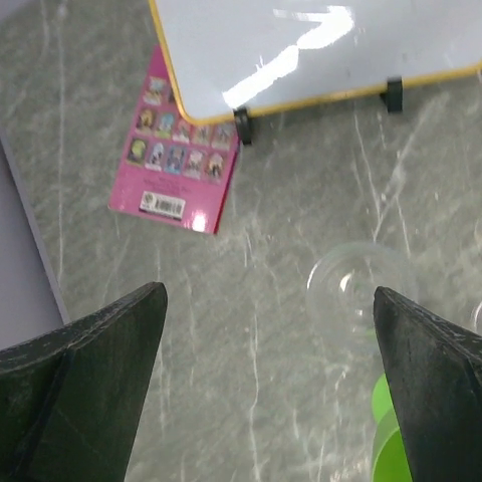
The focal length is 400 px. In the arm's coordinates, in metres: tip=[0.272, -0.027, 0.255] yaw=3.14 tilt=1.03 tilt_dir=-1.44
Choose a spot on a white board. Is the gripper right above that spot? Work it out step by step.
White board: pixel (260, 55)
Spot straight below the gripper: (330, 298)
Error right in the picture ≈ -0.055 m
Error up in the picture ≈ 0.224 m
Picture right, in the arm's axes = (cos(yaw), sin(yaw)) = (cos(3.14), sin(3.14)) = (-1.000, 0.002)
Picture up, in the arm's axes = (-sin(yaw), cos(yaw)) = (-0.002, -1.000)
Move = error right × picture right + error up × picture up = -0.055 × (-1.000, 0.002) + 0.224 × (-0.002, -1.000) = (0.055, -0.224) m
Target = tip + move = (0.272, -0.027) + (0.055, -0.224) = (0.327, -0.251) m
Distance to move = √(0.055² + (-0.224)²) = 0.231 m
Lined up (within 0.02 m)? 0.231 ≥ 0.02, so no
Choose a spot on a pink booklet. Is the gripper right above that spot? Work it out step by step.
Pink booklet: pixel (176, 170)
Spot straight below the gripper: (330, 298)
Error right in the picture ≈ -0.164 m
Error up in the picture ≈ 0.138 m
Picture right, in the arm's axes = (cos(yaw), sin(yaw)) = (cos(3.14), sin(3.14)) = (-1.000, 0.002)
Picture up, in the arm's axes = (-sin(yaw), cos(yaw)) = (-0.002, -1.000)
Move = error right × picture right + error up × picture up = -0.164 × (-1.000, 0.002) + 0.138 × (-0.002, -1.000) = (0.164, -0.138) m
Target = tip + move = (0.272, -0.027) + (0.164, -0.138) = (0.436, -0.165) m
Distance to move = √(0.164² + (-0.138)²) = 0.214 m
Lined up (within 0.02 m)? 0.214 ≥ 0.02, so no
